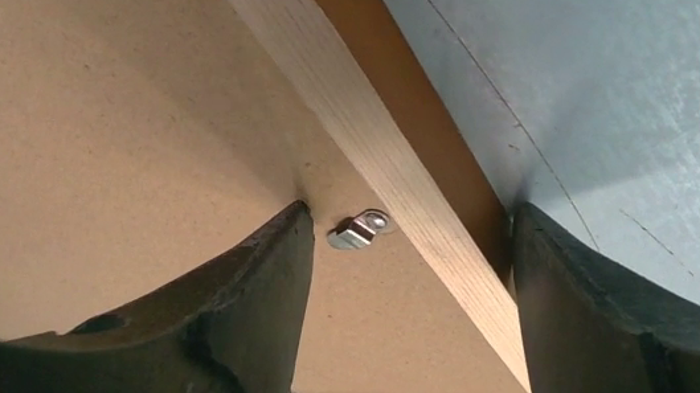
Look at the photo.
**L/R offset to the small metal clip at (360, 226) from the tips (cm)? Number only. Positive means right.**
-1.4

